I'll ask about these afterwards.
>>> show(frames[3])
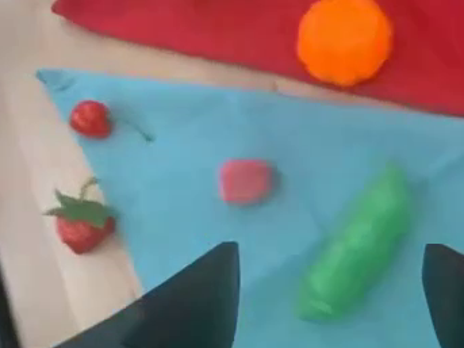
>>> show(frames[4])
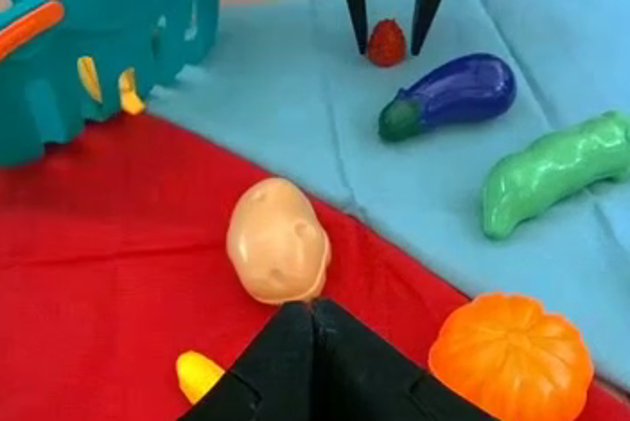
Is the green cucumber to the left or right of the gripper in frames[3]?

right

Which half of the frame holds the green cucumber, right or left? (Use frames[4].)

right

